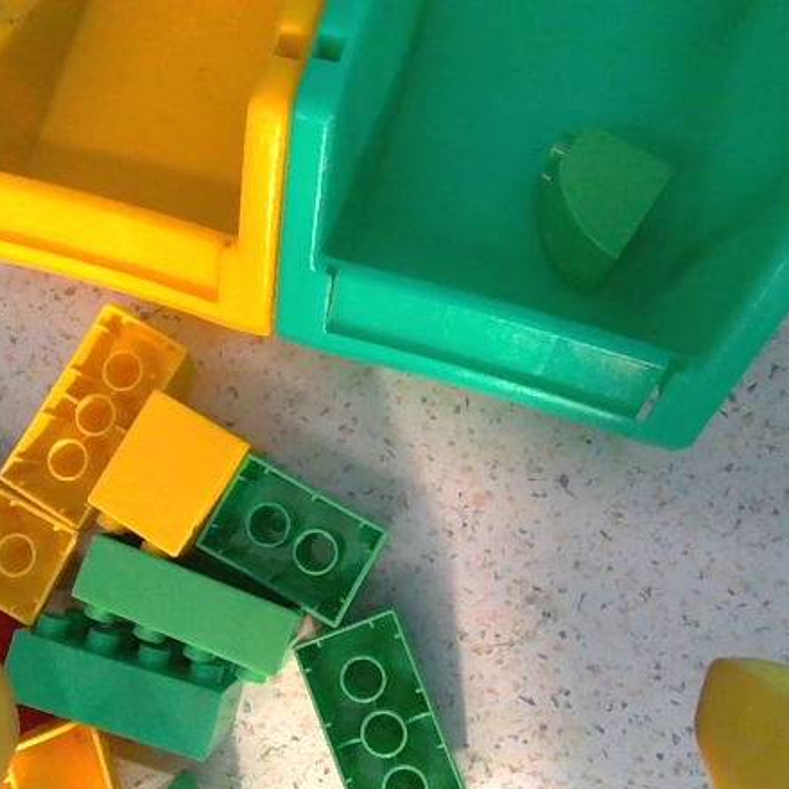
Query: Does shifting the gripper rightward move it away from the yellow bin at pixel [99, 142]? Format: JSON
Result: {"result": true}
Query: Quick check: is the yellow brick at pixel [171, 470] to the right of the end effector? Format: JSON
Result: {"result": false}
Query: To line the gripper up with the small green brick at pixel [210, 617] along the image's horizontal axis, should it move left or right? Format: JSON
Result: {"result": "left"}
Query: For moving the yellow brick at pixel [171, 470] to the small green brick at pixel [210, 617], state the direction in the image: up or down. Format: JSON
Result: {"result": "down"}
